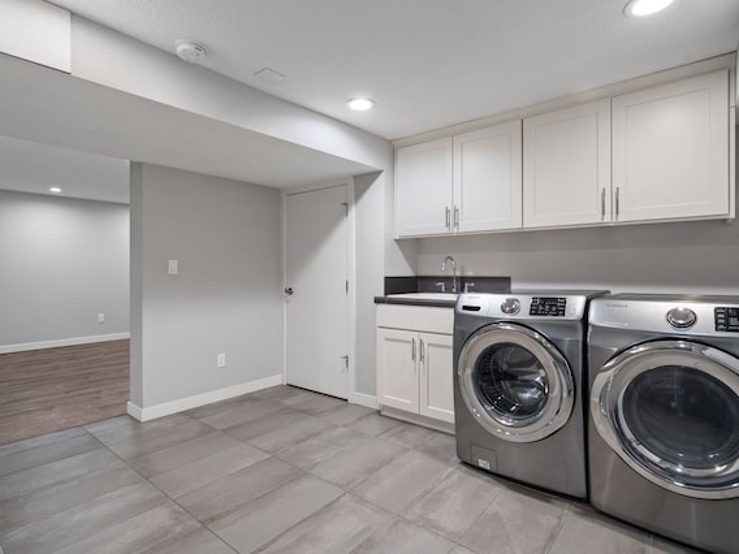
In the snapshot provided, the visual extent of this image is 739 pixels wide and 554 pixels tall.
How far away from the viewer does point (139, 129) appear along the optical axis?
2.28m

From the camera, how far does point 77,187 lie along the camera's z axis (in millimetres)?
5265

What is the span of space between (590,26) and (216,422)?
3.29 m

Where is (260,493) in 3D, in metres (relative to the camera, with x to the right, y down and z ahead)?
(-0.56, 1.11, 2.08)

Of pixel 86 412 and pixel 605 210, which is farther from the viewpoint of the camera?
pixel 86 412

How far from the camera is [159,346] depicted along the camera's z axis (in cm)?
317

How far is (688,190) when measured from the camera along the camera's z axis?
2.24 m

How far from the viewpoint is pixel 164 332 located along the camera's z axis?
321cm

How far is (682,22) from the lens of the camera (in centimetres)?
183

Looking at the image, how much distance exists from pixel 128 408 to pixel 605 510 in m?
3.31

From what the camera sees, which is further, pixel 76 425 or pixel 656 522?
pixel 76 425

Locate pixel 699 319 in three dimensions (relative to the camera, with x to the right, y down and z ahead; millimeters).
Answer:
(1324, 170, 1697)

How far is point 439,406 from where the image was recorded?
284 cm

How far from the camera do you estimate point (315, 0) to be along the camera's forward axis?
1617mm

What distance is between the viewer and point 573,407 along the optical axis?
2007 mm

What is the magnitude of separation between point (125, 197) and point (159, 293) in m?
3.69

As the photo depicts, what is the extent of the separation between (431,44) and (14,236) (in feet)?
20.7

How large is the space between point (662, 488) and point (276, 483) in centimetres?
179

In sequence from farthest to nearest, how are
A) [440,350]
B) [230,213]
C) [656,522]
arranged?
[230,213]
[440,350]
[656,522]

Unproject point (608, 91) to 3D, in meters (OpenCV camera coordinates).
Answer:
(1.40, -1.09, 2.46)

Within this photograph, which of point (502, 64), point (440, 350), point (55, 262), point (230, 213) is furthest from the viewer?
point (55, 262)

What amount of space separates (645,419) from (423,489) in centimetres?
109

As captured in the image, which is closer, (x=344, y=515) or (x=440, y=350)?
(x=344, y=515)
